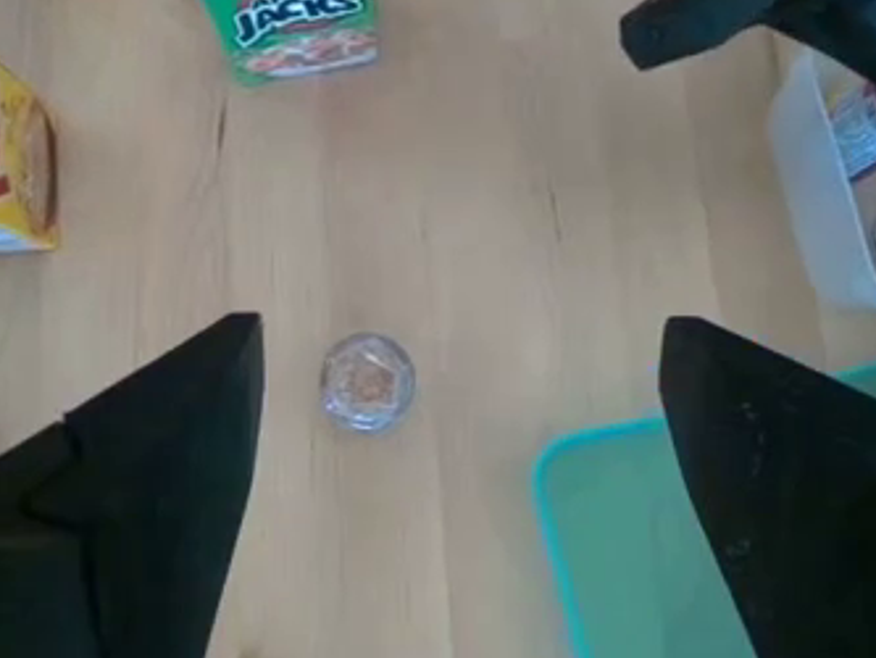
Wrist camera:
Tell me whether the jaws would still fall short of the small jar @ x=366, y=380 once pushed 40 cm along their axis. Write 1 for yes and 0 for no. 0
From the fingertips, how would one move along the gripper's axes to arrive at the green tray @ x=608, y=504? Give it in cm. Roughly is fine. The green tray @ x=608, y=504 is 9 cm right, 21 cm down and 22 cm forward.
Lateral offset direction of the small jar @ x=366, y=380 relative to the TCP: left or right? Left, that's it.
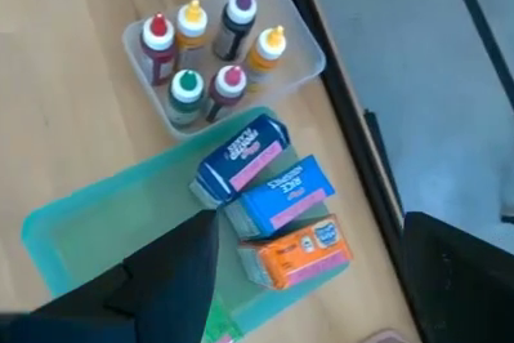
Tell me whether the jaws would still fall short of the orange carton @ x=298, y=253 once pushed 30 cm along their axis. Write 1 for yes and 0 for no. 0
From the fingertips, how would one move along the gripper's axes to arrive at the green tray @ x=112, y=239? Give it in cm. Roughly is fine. The green tray @ x=112, y=239 is 18 cm left, 17 cm down and 27 cm forward.
